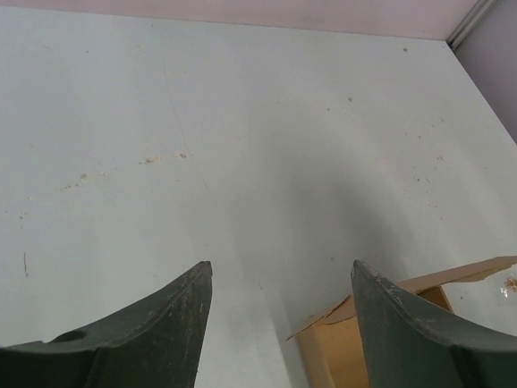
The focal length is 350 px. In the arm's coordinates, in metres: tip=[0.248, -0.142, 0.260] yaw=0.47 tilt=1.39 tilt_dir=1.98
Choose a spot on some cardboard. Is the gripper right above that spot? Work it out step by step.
Cardboard: pixel (328, 339)
Going straight down, the gripper lands at: (208, 346)
Offset right in the image: about 0.133 m
Offset up in the image: about 0.013 m
Image right, in the arm's axes = (cos(yaw), sin(yaw)) = (cos(0.47), sin(0.47)) = (0.892, 0.453)
Image up, in the arm's axes = (-sin(yaw), cos(yaw)) = (-0.453, 0.892)
Move = offset right * image right + offset up * image up = 0.133 * (0.892, 0.453) + 0.013 * (-0.453, 0.892) = (0.113, 0.072) m
Target = tip + move = (0.248, -0.142) + (0.113, 0.072) = (0.361, -0.070) m
Length of the move = sqrt(0.113^2 + 0.072^2) = 0.134 m
Lined up (within 0.02 m)? 0.134 >= 0.02, so no
